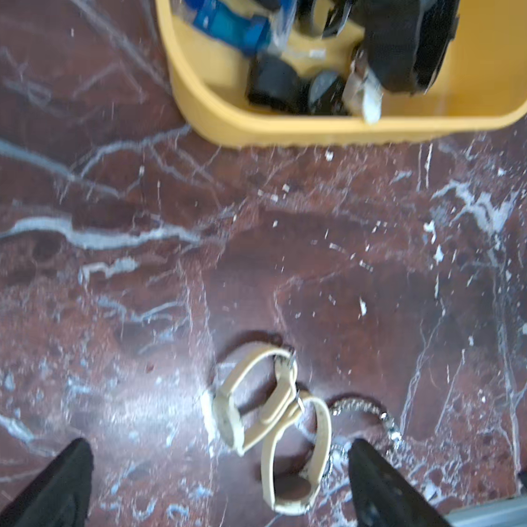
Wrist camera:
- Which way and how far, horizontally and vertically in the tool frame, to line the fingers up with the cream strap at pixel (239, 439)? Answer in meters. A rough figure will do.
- You'd move 0.01 meters to the right and 0.08 meters down.
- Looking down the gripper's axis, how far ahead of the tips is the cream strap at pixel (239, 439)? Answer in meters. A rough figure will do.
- About 0.07 meters, forward only.
